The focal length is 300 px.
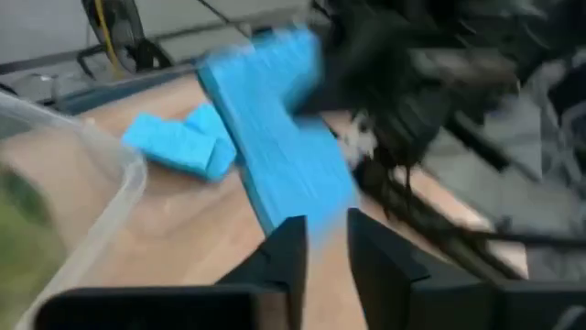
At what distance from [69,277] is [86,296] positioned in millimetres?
152

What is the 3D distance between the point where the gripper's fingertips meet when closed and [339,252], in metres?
0.330

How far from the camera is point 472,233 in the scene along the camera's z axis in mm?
474

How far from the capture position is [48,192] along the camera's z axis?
31.4cm

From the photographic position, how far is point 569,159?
358.5cm

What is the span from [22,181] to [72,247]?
0.324ft

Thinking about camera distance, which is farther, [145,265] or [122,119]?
[122,119]

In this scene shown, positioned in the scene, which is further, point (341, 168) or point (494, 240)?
point (494, 240)

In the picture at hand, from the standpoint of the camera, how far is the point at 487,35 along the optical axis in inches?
6.53

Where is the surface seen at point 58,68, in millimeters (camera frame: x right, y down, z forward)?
(-1239, -520, 1531)

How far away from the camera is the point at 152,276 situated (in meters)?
0.303

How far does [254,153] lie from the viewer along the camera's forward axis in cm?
14.4

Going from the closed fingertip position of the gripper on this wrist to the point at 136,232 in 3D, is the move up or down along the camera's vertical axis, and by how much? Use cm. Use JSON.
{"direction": "down", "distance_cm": 5.2}

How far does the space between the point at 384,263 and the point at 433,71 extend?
0.143m

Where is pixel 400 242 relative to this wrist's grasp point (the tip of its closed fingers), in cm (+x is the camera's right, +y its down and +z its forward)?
(1.7, 0.0, -3.3)

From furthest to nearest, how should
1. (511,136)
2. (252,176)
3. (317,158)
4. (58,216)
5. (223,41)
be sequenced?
(223,41) > (511,136) > (58,216) > (317,158) > (252,176)

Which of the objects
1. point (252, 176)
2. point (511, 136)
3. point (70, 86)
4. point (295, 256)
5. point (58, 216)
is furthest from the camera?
point (511, 136)

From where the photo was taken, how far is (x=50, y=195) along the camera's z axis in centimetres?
31.2

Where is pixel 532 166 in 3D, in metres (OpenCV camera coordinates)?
(0.607, -0.004, 0.751)

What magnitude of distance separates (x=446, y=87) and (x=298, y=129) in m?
0.099

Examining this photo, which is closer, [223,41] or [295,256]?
[295,256]

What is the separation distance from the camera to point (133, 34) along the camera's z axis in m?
1.316

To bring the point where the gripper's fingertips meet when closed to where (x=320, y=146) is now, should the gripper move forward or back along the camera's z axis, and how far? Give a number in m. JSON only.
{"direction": "forward", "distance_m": 0.059}

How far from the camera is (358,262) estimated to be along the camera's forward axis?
87 mm

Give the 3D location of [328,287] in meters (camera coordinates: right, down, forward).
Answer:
(0.042, 0.152, 0.377)

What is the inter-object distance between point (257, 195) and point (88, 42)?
6.920 ft

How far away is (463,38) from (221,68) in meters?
0.138
